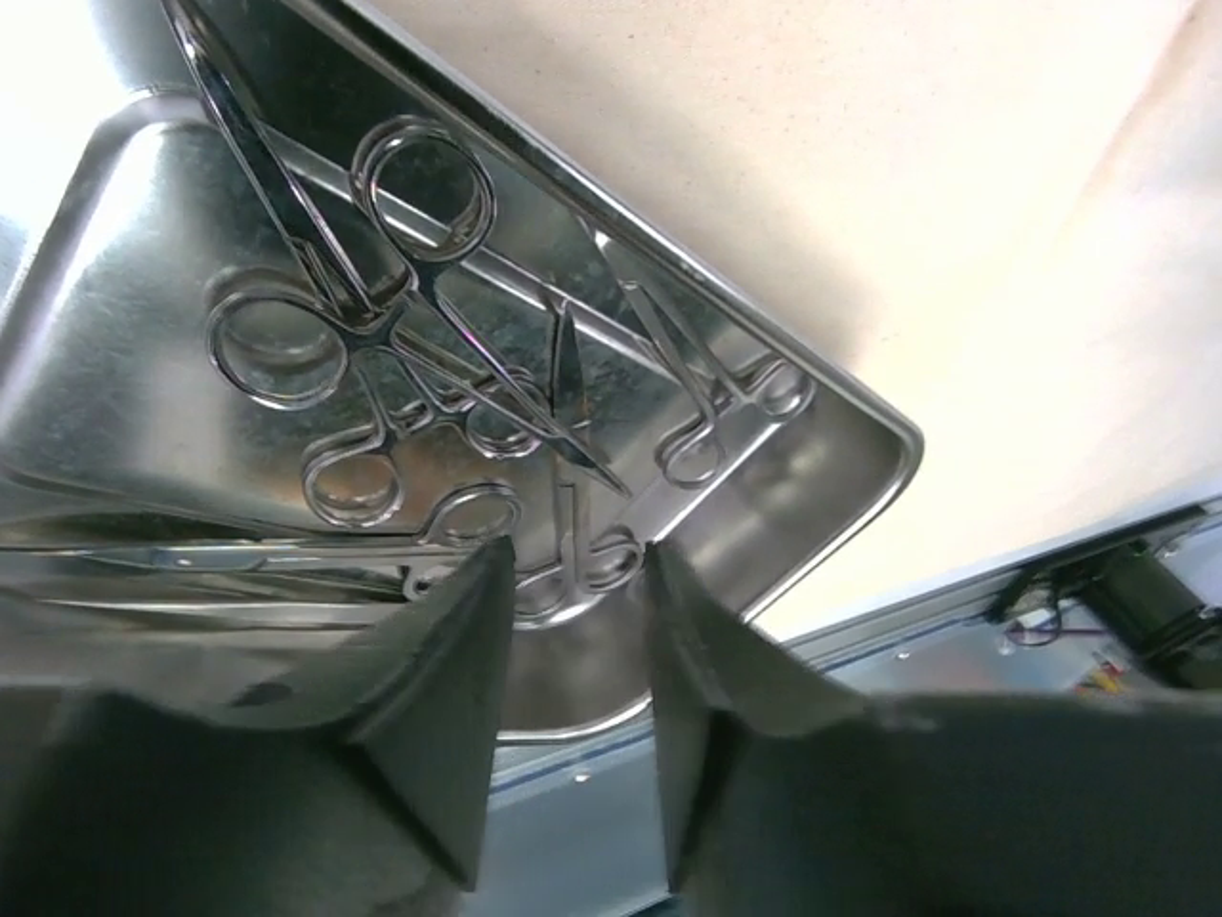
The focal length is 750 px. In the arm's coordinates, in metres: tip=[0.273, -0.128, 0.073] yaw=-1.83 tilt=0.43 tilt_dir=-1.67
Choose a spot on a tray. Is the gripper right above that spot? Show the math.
Tray: at (134, 214)
Where the gripper would land: (494, 380)
Gap right in the picture ≈ -0.058 m
Gap up in the picture ≈ 0.058 m
Picture right, in the arm's axes = (cos(yaw), sin(yaw)) = (cos(-1.83), sin(-1.83)) = (-0.256, -0.967)
Picture up, in the arm's axes = (-sin(yaw), cos(yaw)) = (0.967, -0.256)
Move = gap right · picture right + gap up · picture up = -0.058 · (-0.256, -0.967) + 0.058 · (0.967, -0.256) = (0.071, 0.041) m
Target = tip + move = (0.273, -0.128) + (0.071, 0.041) = (0.344, -0.087) m
Length of the move = √(0.071² + 0.041²) = 0.082 m
Lined up (within 0.02 m)? 0.082 ≥ 0.02, so no
